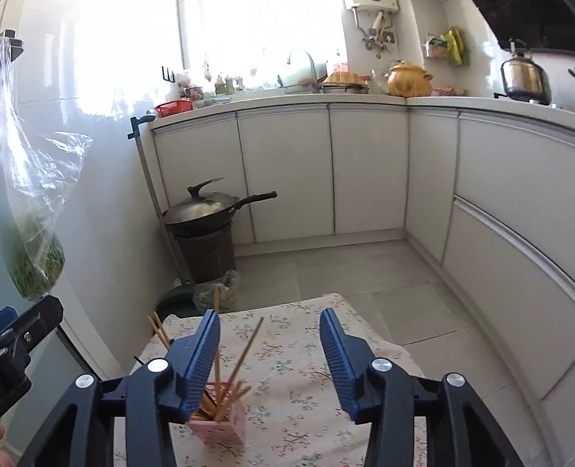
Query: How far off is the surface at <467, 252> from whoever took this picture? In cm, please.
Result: About 79.7 cm.
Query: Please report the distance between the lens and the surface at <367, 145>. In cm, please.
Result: About 113.9 cm.
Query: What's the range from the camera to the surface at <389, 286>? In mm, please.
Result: Around 1055 mm.
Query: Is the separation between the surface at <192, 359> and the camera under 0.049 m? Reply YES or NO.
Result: NO
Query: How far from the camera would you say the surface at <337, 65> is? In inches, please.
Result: Approximately 57.1 in.
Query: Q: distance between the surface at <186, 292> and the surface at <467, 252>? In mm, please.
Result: About 1107 mm.
